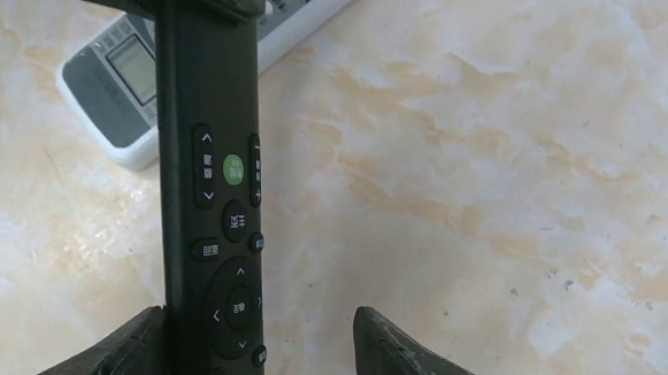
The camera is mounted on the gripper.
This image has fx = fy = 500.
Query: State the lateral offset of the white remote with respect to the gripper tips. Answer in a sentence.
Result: Measured left/right from the fingertips, the white remote sits 6.2 cm left.
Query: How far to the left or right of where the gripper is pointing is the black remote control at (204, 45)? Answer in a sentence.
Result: Relative to the jaws, the side-to-side position of the black remote control is 1.4 cm left.
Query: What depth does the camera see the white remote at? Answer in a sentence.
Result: Seen from the camera, the white remote lies at a depth of 19.4 cm.
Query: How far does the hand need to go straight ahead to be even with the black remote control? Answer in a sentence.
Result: Along where the gripper points, the separation between its tips and the black remote control is 4.2 cm.
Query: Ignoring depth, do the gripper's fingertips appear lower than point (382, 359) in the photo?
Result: No.
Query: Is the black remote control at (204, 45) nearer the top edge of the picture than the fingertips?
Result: Yes.
